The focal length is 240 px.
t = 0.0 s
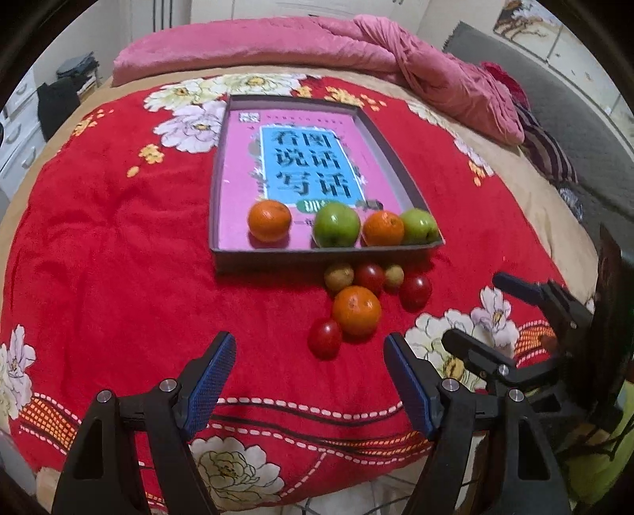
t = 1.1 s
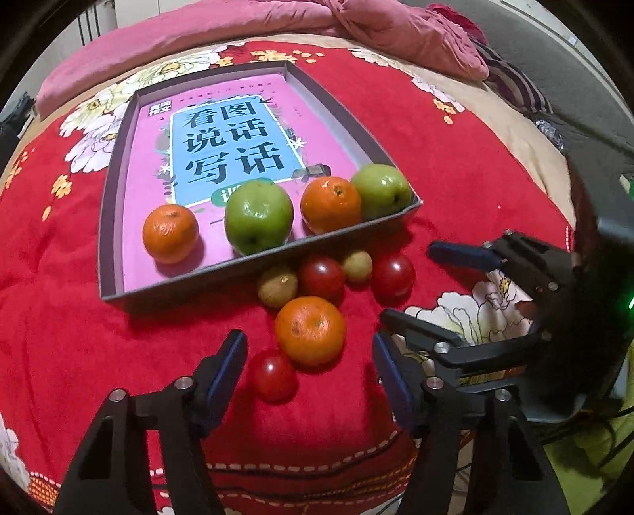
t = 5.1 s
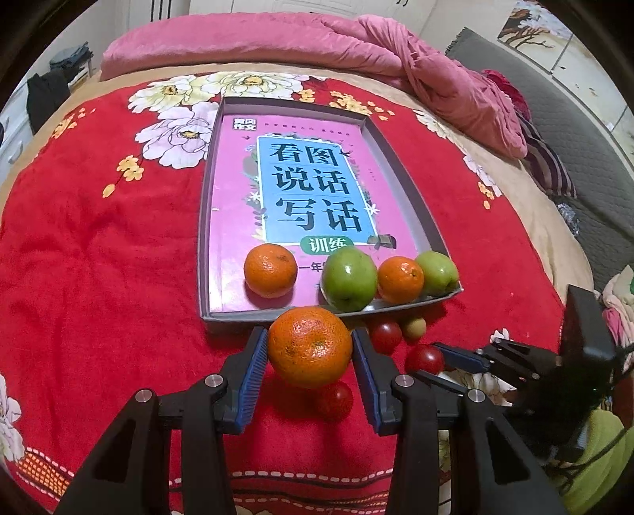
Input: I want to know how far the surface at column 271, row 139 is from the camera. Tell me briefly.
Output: 11 in.
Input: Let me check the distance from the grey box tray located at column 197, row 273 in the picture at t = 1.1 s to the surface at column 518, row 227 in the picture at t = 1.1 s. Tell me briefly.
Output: Roughly 13 in.
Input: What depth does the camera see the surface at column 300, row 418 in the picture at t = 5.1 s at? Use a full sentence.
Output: The surface at column 300, row 418 in the picture at t = 5.1 s sits about 6 in away.
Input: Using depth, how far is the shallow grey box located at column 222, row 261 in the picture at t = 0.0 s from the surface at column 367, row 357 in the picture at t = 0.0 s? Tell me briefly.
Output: Roughly 6 in.
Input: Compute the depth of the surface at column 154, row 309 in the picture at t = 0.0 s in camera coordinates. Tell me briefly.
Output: Roughly 7 in from the viewpoint.
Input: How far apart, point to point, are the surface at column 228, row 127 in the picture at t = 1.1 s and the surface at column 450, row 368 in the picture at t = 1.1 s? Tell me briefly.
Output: approx 11 in
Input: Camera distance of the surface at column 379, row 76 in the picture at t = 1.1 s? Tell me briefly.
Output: About 12 in from the camera.
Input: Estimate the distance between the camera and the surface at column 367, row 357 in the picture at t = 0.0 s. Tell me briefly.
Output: Close to 8 in.
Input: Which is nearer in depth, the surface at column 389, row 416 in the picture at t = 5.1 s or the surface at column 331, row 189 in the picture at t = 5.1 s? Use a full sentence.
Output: The surface at column 389, row 416 in the picture at t = 5.1 s is nearer the lens.
